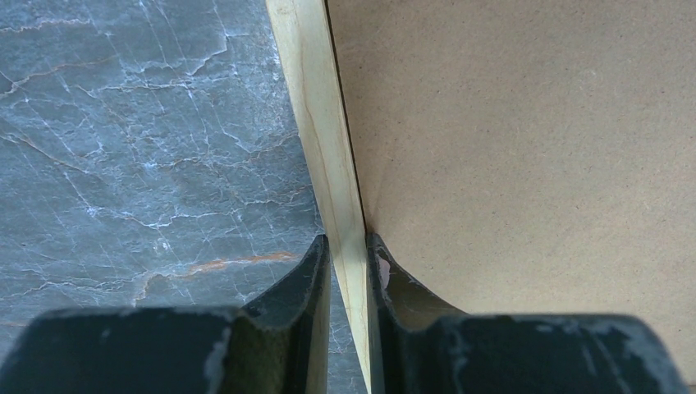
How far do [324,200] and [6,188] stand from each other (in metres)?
0.13

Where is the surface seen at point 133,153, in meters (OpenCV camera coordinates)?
(-0.085, -0.017, 0.136)

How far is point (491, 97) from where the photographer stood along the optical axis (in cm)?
12.3

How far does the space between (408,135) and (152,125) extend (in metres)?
0.09

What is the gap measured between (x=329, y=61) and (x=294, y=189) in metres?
0.05

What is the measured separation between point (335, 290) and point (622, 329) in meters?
0.16

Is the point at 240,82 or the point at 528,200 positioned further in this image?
the point at 528,200

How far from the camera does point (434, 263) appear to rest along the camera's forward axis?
168 millimetres

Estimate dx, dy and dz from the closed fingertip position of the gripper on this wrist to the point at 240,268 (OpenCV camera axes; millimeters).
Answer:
(-53, 16, 22)

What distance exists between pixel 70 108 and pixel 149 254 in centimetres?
7.1

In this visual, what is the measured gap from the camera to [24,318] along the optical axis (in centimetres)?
19.4

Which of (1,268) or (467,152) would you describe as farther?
(1,268)

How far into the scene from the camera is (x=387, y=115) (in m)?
0.13

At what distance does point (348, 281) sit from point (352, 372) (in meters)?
0.09

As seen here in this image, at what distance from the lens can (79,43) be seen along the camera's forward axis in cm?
11.3

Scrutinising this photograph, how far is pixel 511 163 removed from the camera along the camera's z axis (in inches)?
5.42

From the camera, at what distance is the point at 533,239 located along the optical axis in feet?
0.52

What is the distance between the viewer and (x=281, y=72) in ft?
0.39

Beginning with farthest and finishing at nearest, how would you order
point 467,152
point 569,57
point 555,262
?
point 555,262, point 467,152, point 569,57

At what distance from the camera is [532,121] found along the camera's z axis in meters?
0.13

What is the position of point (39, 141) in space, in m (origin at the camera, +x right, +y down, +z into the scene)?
(-0.119, -0.021, 0.133)

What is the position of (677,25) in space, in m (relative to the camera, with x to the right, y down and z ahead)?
(0.100, -0.054, 0.109)

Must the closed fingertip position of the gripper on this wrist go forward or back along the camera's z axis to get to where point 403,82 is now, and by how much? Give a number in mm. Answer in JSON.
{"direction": "back", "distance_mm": 29}

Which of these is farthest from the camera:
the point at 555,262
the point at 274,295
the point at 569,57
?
the point at 555,262

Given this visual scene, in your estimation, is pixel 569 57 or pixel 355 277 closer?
pixel 569 57

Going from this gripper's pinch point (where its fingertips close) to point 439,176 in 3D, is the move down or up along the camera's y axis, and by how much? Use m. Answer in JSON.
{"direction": "up", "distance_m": 0.027}

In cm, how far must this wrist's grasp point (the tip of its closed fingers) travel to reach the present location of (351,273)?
2.6
